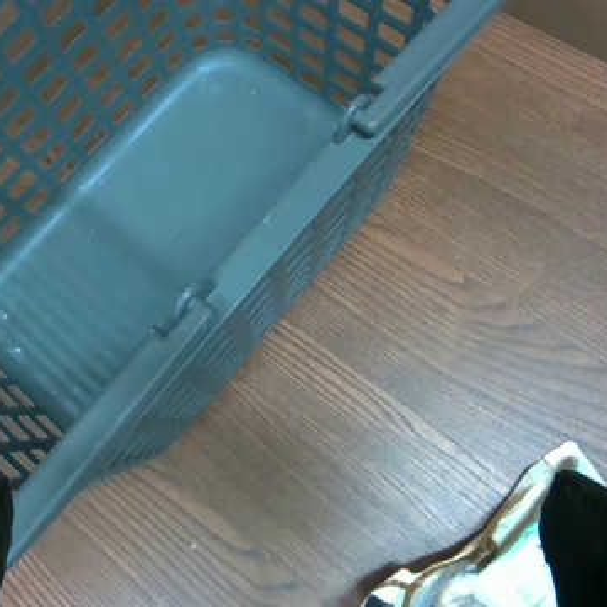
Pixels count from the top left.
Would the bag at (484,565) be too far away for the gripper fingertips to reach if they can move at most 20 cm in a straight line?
Yes.
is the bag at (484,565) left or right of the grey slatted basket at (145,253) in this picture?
Right.
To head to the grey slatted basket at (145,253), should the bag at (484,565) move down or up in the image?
Up.
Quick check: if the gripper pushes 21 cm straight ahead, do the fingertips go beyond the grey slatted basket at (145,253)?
No.
